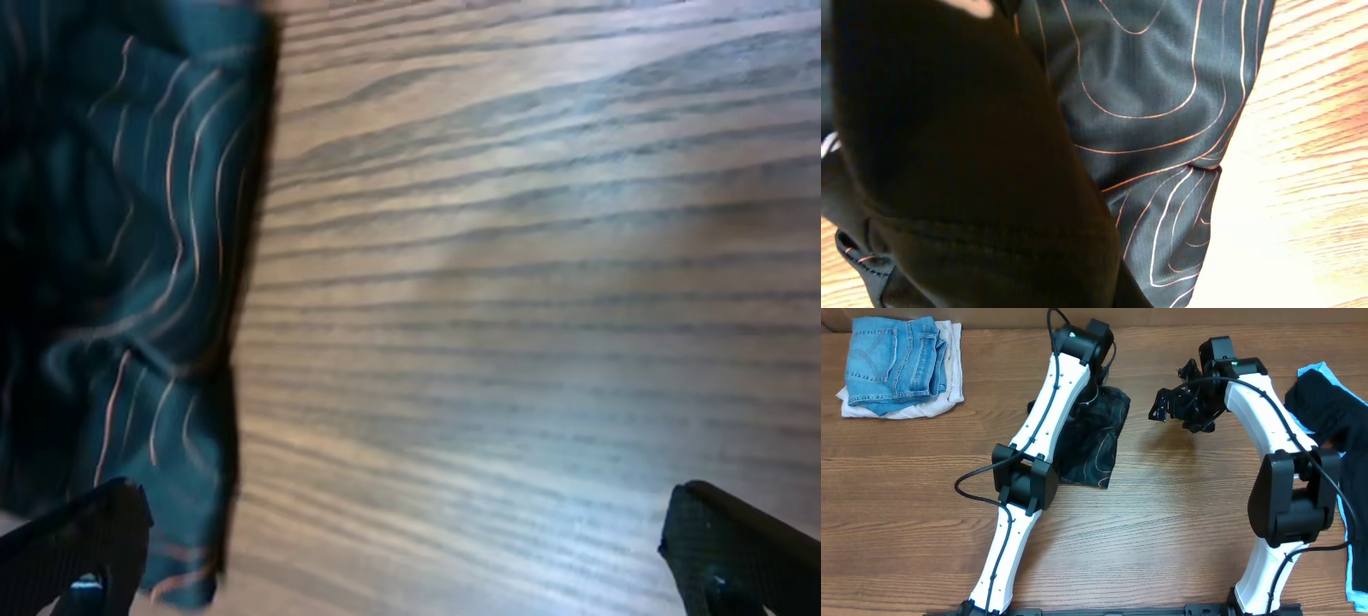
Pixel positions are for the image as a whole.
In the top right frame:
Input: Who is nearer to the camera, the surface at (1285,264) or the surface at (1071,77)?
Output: surface at (1071,77)
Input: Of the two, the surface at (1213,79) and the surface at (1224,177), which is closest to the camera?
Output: surface at (1213,79)
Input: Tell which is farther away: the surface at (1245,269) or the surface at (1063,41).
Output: surface at (1245,269)
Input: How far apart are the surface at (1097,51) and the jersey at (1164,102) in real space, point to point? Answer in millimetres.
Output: 44
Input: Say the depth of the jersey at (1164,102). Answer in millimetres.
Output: 147
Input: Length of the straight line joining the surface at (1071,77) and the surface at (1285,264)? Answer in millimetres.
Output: 223
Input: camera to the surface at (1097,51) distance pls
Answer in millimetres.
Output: 137
